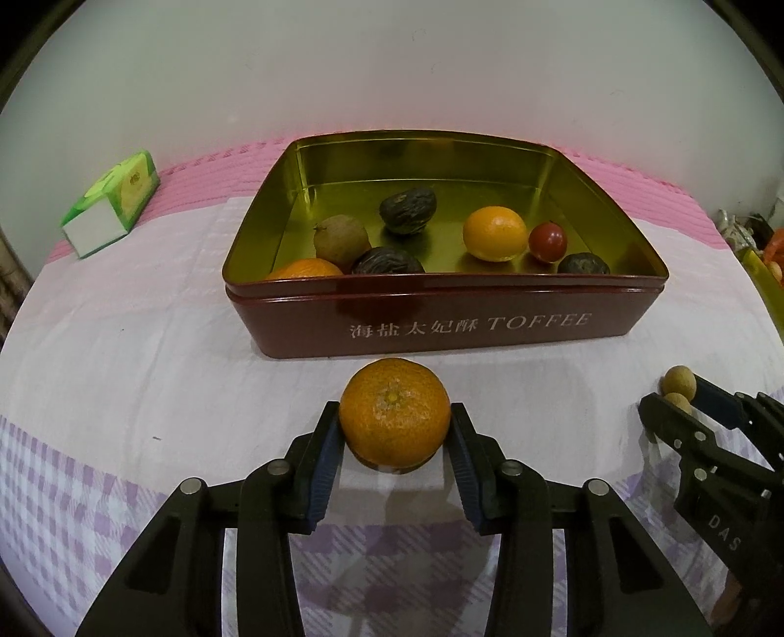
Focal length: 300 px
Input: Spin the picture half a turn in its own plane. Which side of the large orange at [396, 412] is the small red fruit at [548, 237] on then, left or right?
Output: left
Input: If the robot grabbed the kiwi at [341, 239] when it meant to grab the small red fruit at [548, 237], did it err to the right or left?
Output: left
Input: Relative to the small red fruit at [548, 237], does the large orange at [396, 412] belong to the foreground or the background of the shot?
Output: the foreground
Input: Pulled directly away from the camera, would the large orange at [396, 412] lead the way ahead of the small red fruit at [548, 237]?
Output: no
